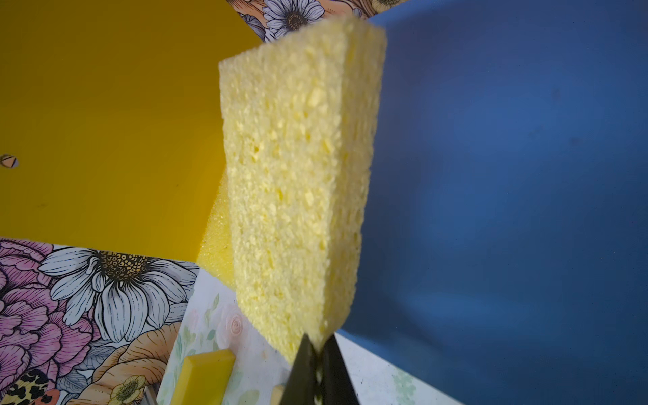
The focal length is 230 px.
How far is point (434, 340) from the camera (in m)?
0.095
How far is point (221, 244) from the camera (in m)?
0.174
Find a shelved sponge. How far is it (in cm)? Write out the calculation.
Pixel: (294, 176)
Opposite edges: (268, 342), (306, 26)
Size in pixels = √((306 - 268)² + (342 - 26)²) = 318 px
Real size ≈ 11.7 cm
Distance from the camera = focal length × real size / size in pixels = 230 × 11.7 / 318 = 8.5 cm
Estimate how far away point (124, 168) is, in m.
0.150
